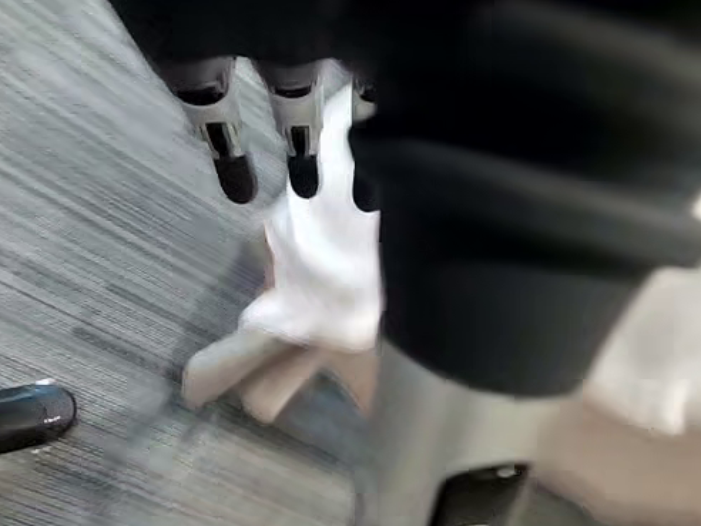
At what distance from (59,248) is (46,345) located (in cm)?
13.8

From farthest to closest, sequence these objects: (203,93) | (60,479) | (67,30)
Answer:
(67,30), (60,479), (203,93)

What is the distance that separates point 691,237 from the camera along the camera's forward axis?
61 mm

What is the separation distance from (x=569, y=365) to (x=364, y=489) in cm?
4.3

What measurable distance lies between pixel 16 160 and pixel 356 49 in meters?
0.73

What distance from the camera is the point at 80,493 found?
54.1 centimetres

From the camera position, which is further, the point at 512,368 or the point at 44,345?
the point at 44,345

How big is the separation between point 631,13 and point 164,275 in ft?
2.27

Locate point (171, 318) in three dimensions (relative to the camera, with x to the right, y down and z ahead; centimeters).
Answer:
(-27.8, 8.6, 64.8)

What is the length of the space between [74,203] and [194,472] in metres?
0.44

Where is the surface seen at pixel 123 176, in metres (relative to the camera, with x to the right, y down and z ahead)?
(-0.363, -0.138, 0.669)

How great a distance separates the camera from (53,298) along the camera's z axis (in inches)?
22.74

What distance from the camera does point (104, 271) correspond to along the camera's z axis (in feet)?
2.03

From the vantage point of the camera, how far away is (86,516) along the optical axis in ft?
1.77

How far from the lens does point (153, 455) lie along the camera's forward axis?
0.59m

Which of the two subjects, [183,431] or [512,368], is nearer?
[512,368]

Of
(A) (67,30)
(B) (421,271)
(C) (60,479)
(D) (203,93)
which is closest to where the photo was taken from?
(B) (421,271)

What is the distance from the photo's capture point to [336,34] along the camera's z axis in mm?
65

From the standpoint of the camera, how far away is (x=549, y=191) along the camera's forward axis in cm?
5.6

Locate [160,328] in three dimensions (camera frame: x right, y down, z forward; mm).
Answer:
(-291, 100, 636)

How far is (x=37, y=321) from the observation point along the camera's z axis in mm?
562

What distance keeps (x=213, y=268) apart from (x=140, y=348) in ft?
0.55
